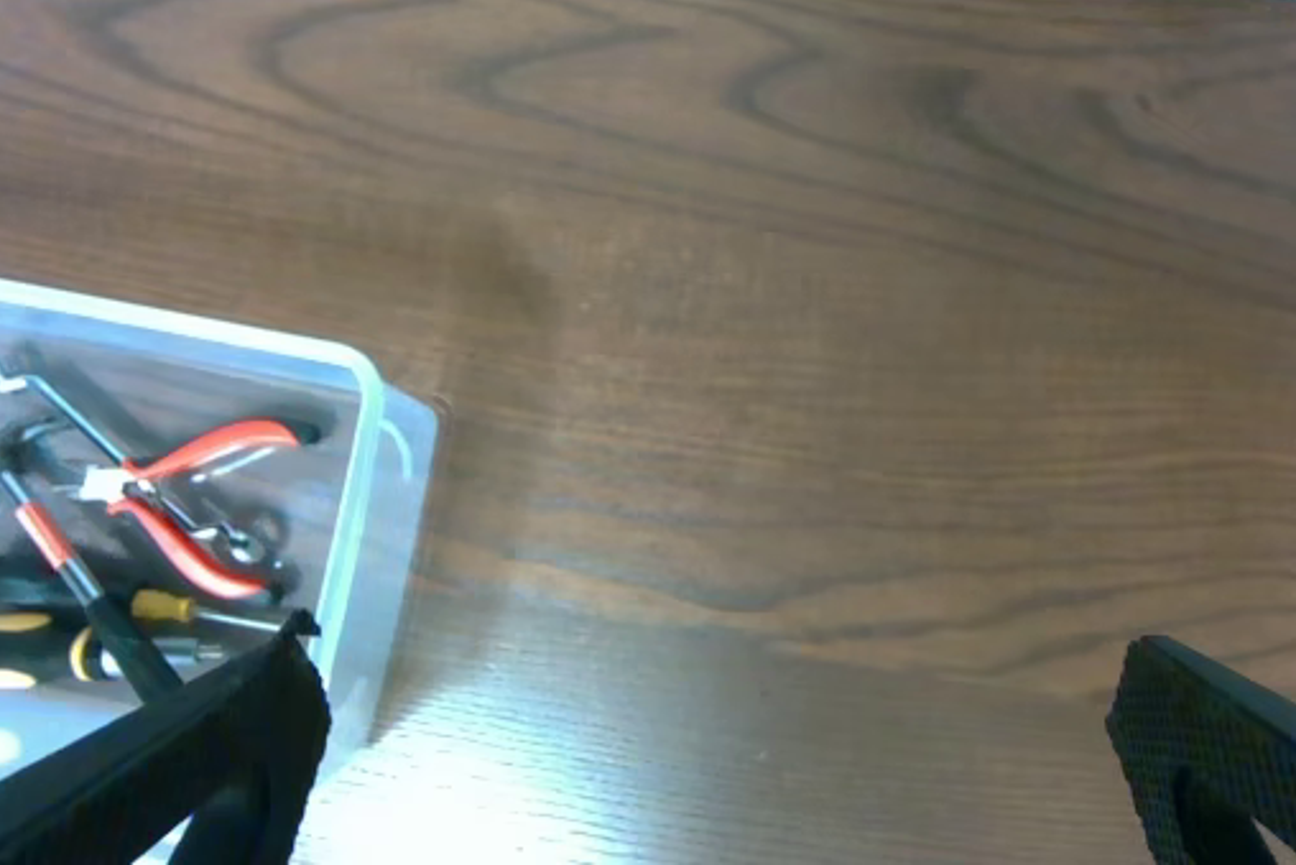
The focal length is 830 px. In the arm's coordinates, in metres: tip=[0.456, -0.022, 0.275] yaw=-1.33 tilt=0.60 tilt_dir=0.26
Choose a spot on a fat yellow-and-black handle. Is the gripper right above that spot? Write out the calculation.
Fat yellow-and-black handle: at (14, 649)
Where the gripper would land: (723, 586)
Offset right in the image ~ -0.303 m
Offset up in the image ~ -0.027 m
Image right, in the arm's axes = (cos(yaw), sin(yaw)) = (cos(-1.33), sin(-1.33)) = (0.238, -0.971)
Image up, in the arm's axes = (-sin(yaw), cos(yaw)) = (0.971, 0.238)
Move = offset right * image right + offset up * image up = -0.303 * (0.238, -0.971) + (-0.027) * (0.971, 0.238) = (-0.098, 0.288) m
Goal = tip + move = (0.456, -0.022) + (-0.098, 0.288) = (0.358, 0.266) m
Distance to move = sqrt((-0.098)**2 + 0.288**2) = 0.304 m
Lined up (within 0.02 m)? 0.304 >= 0.02, so no
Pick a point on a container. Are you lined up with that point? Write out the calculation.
Container: at (167, 371)
Where the gripper would land: (723, 586)
Offset right in the image ~ -0.267 m
Offset up in the image ~ 0.099 m
Image right, in the arm's axes = (cos(yaw), sin(yaw)) = (cos(-1.33), sin(-1.33)) = (0.238, -0.971)
Image up, in the arm's axes = (-sin(yaw), cos(yaw)) = (0.971, 0.238)
Move = offset right * image right + offset up * image up = -0.267 * (0.238, -0.971) + 0.099 * (0.971, 0.238) = (0.033, 0.283) m
Goal = tip + move = (0.456, -0.022) + (0.033, 0.283) = (0.489, 0.261) m
Distance to move = sqrt(0.033**2 + 0.283**2) = 0.285 m
Lined up (within 0.02 m)? 0.285 >= 0.02, so no
